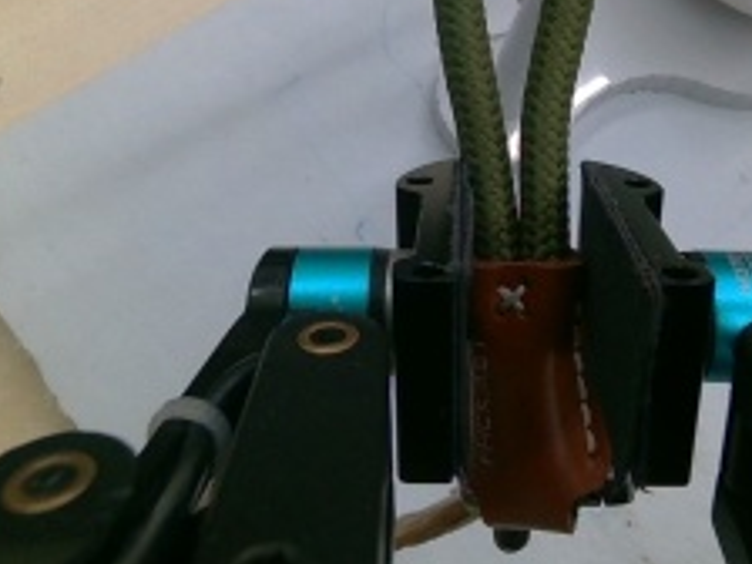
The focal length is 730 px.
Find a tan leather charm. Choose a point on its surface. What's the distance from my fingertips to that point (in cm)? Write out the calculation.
Where the fingertips would meet: at (515, 236), depth ≈ 11.4 cm
Tan leather charm: at (538, 448), depth ≈ 8.4 cm
Forward = object depth - fingertip depth = 8.4 - 11.4 = -3.0 cm
Right of the fingertips ≈ 0.0 cm
Down from the fingertips ≈ 2.2 cm
Total distance = √(forward² + right² + down²) = √((-3.0)² + 0.0² + 2.2²) = 3.7 cm
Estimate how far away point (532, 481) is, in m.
0.083
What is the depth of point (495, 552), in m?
0.269
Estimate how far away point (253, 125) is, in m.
0.300
